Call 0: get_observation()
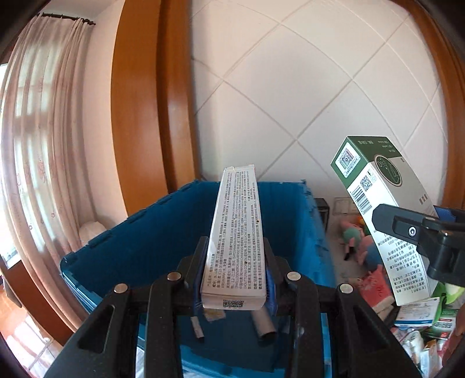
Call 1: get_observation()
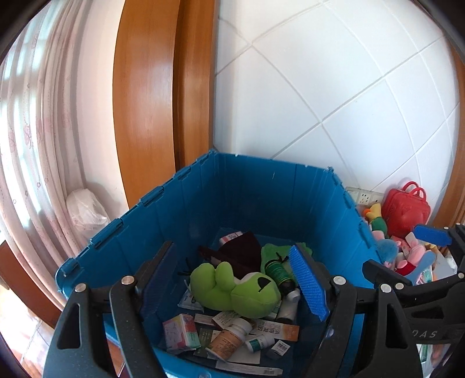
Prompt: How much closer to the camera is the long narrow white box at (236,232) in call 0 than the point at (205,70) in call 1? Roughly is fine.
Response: 15 inches

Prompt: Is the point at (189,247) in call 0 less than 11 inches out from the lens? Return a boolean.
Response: false

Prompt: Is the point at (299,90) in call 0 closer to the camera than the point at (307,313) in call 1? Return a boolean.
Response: false

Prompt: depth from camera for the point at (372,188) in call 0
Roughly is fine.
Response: 4 inches

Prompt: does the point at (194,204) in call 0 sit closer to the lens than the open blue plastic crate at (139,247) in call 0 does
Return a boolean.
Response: false

